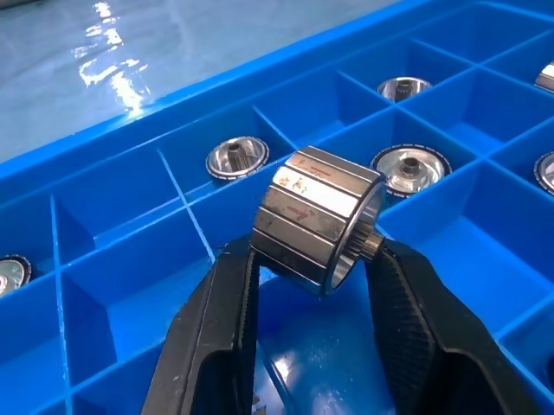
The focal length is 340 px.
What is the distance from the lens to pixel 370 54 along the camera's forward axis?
0.190 metres

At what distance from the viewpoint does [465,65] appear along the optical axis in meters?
0.178

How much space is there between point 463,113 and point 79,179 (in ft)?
0.664

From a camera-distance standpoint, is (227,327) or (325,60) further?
(325,60)

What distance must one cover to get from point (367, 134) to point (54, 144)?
145 millimetres

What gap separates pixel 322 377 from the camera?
120 mm

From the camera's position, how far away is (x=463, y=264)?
5.79 inches

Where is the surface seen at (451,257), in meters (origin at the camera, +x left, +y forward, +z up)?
(-0.080, 0.150, -0.021)

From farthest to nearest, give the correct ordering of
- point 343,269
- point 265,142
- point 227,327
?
point 265,142, point 343,269, point 227,327

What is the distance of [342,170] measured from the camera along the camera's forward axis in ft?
0.276

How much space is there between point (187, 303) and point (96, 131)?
119mm

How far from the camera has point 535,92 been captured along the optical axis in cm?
15.8

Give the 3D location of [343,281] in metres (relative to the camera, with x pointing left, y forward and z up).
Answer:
(-0.019, 0.090, -0.019)

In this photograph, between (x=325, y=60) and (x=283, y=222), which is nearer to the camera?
(x=283, y=222)

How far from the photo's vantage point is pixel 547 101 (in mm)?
156

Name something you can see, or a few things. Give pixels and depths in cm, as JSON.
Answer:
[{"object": "shiny metal roller", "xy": [319, 223], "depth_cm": 7.8}]

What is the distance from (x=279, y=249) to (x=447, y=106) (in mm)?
149

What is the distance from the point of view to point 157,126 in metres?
0.161
